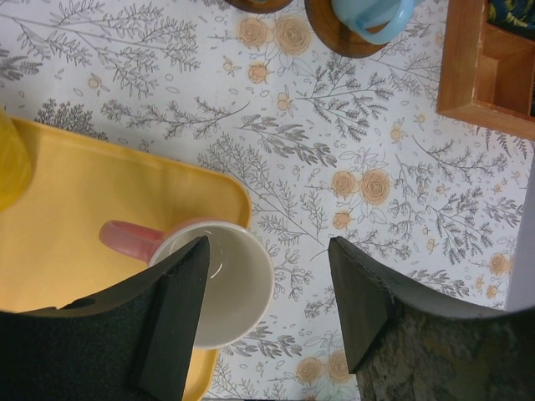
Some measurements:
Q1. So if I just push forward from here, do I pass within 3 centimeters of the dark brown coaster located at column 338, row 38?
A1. no

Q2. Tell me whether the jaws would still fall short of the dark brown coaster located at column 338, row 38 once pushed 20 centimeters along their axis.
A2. yes

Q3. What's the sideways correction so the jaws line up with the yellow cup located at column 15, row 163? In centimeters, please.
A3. 18.1 centimeters to the left.

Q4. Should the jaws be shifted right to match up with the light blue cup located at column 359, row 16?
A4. yes

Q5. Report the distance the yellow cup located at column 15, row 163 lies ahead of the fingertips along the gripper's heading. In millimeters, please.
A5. About 88 millimeters.

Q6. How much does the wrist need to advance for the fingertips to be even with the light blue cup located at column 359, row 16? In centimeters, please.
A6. Close to 24.8 centimeters.

